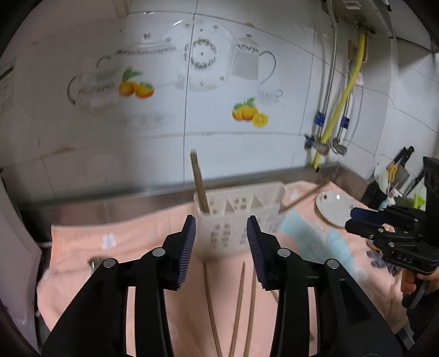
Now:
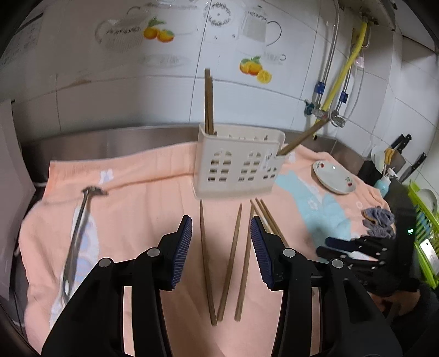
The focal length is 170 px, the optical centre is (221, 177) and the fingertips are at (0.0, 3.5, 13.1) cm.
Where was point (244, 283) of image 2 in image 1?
[249, 336]
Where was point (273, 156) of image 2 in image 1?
[273, 217]
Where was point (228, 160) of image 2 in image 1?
[227, 231]
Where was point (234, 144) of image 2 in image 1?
[232, 217]
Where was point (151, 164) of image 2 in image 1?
[151, 230]
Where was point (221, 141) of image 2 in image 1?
[218, 217]
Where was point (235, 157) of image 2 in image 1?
[234, 227]
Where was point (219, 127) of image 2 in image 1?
[214, 196]
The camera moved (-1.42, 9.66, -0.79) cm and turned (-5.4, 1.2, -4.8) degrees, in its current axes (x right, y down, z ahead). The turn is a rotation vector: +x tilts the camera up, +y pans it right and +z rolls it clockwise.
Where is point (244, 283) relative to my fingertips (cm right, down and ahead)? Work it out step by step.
Match in image 1: (249, 336)
Lens distortion: too large to triangulate
Depth: about 21.6 cm
Right of the camera: about 3.5 cm
Down from the camera: about 15.7 cm
From the fingertips = (right, down, depth) - fingertips = (3.5, 15.7, 21.6) - (0.0, 3.5, 13.1) = (3.5, 12.2, 8.5) cm
Is that point where the fingertips would close? no
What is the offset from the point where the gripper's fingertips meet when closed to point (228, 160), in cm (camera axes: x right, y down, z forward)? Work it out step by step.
Match in image 1: (227, 231)
Lens distortion: small
Corrected for the turn = (227, 231) rotated by (5.4, -1.2, 4.8) degrees = (220, 214)
Disparity in y = 214 - 160 = 54 px
Pixels from centre = 214 - 177 = 37 px
Depth = (focal length * move down - pixels from centre * move ahead) / disparity = (170 * 9.66 - 37 * (-0.79)) / 54 = (1642.2 - (-29.23)) / 54 = 1671.43 / 54 = 31.0 cm
Right of the camera = (x - centre x) * depth / focal length = (228 - 221) * 31.0 / 170 = 1.3 cm
Down from the camera = (y - centre y) * depth / focal length = (160 - 177) * 31.0 / 170 = -3.1 cm
From the fingertips = (right, down, depth) - fingertips = (1.3, -3.1, 31.0) - (0.0, 3.5, 13.1) = (1.3, -6.6, 17.9) cm
Is that point where the fingertips would close? no
